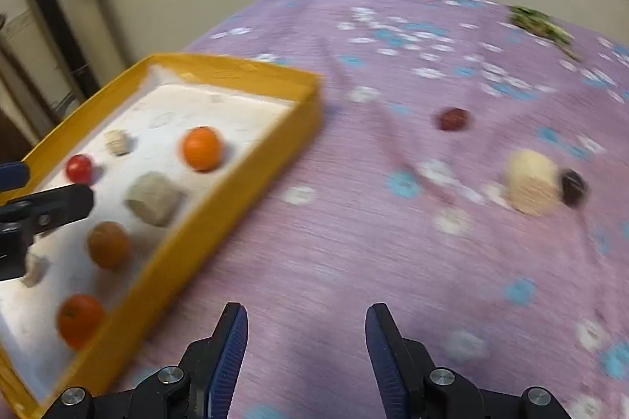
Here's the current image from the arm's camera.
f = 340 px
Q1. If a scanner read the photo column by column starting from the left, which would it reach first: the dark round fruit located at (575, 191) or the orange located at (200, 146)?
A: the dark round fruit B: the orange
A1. B

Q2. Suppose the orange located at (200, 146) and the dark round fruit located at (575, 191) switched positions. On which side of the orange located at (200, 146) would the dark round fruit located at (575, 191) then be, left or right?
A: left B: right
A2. A

